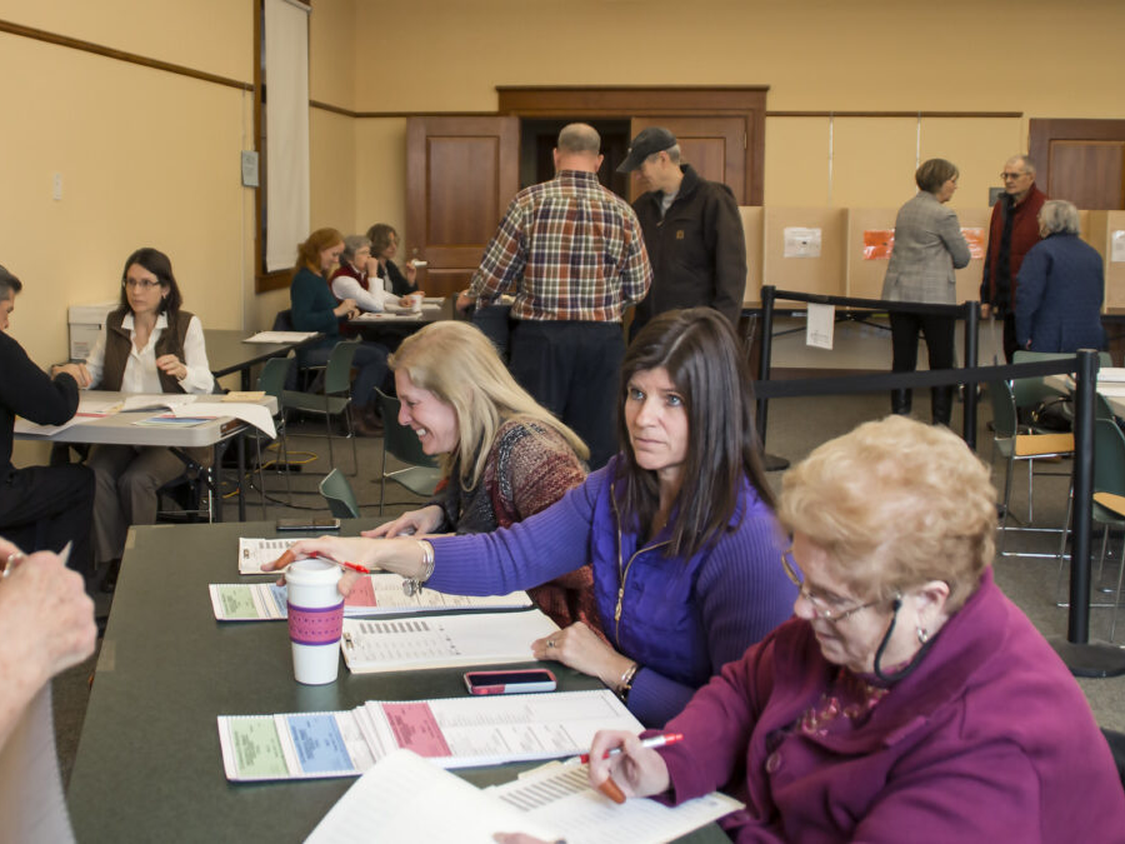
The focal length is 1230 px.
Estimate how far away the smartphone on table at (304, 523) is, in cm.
273.2
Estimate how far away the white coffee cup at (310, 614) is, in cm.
173.8
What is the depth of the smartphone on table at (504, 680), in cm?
175.4
